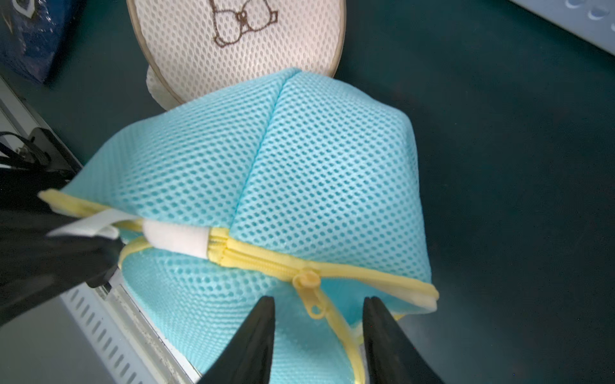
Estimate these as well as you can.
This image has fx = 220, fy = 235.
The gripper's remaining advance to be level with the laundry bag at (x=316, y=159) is 3.6 centimetres.
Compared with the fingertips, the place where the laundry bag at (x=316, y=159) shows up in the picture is higher.
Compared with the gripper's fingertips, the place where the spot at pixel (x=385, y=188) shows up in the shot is higher.
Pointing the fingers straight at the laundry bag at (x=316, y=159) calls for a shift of 0.0 centimetres left and 5.2 centimetres up.
